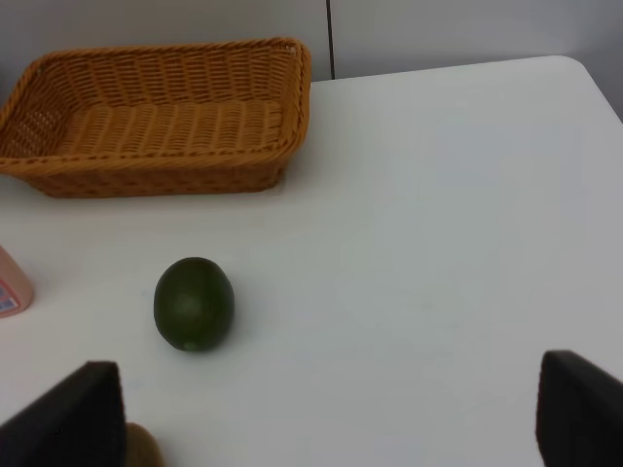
What's the lateral misalignment of the green avocado relative to the jaws?
A) left: 8.3 cm B) right: 8.3 cm
Answer: A)
How much more forward travel do the fingers need to be level with the green avocado?
A) 44.5 cm B) 15.4 cm C) 26.2 cm
Answer: C)
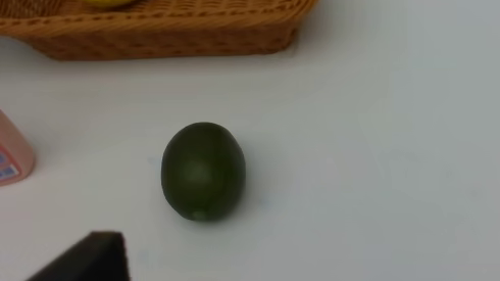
What's the lateral misalignment of the green avocado relative to the jaws?
A) right: 8.4 cm B) left: 8.4 cm
Answer: B)
How much more forward travel do the fingers need to be level with the green avocado?
A) 119.9 cm B) 56.1 cm C) 26.3 cm
Answer: C)
